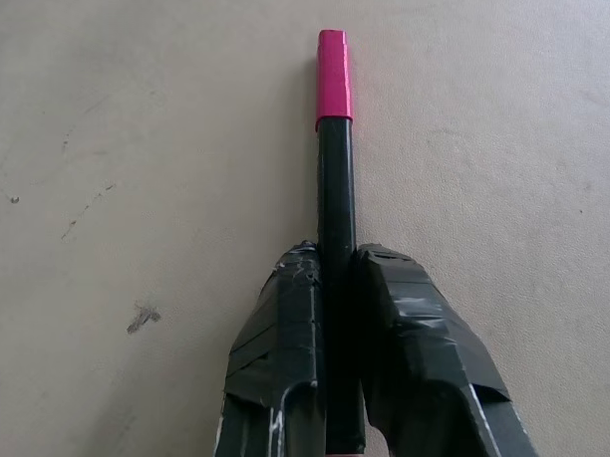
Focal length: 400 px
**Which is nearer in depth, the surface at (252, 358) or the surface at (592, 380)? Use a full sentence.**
The surface at (252, 358) and the surface at (592, 380) differ in depth, and the closer of them is the surface at (252, 358).

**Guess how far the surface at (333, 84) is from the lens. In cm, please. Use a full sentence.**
From where the picture was taken, the surface at (333, 84) is about 11.0 centimeters away.

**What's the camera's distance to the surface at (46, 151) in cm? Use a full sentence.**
Measured from the camera, the surface at (46, 151) is 12.6 centimeters away.

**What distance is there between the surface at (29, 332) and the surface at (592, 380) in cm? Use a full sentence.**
The distance separating the surface at (29, 332) and the surface at (592, 380) is roughly 13.9 centimeters.

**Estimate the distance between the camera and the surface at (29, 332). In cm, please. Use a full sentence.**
The surface at (29, 332) appears at a camera distance of 10.0 centimeters.

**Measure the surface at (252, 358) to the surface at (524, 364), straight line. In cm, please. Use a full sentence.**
distance from the surface at (252, 358) to the surface at (524, 364) is roughly 6.8 centimeters

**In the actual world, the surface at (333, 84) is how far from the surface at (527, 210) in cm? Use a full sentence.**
A string stretched from the surface at (333, 84) to the surface at (527, 210) would measure 6.5 centimeters.

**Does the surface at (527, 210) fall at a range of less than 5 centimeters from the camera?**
No

